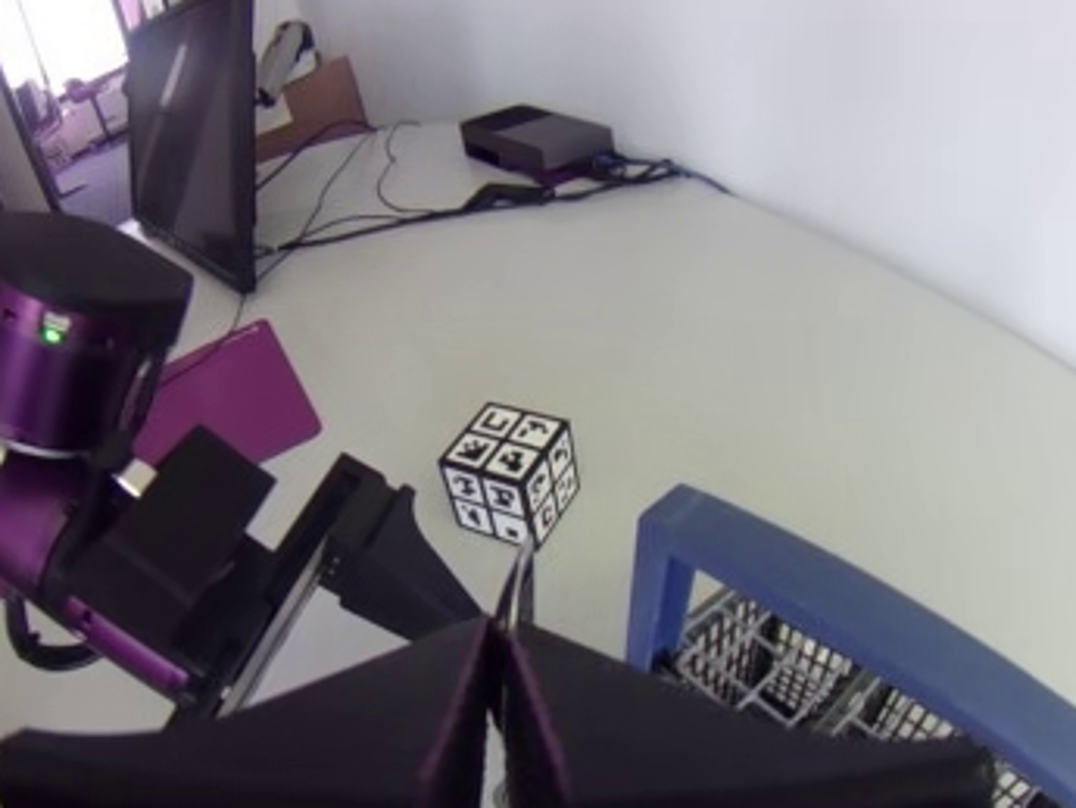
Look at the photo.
the small cube span across (centimetres): 9.1
the small cube distance from lens (centimetres): 40.6
